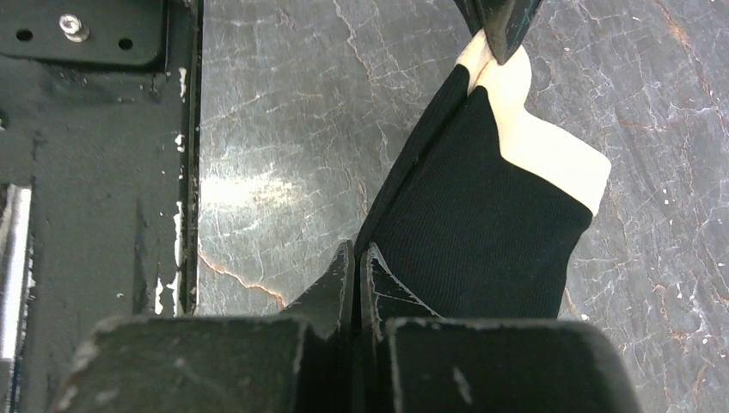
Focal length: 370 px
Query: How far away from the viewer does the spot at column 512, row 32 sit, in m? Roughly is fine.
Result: 0.15 meters
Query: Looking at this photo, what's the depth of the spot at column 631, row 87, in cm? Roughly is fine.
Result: 26 centimeters
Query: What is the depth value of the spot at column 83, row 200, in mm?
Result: 166 millimeters
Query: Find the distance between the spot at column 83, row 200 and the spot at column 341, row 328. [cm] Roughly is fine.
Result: 16 centimeters
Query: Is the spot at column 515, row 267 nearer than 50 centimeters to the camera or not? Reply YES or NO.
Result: YES
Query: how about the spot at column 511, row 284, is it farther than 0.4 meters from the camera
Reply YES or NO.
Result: NO
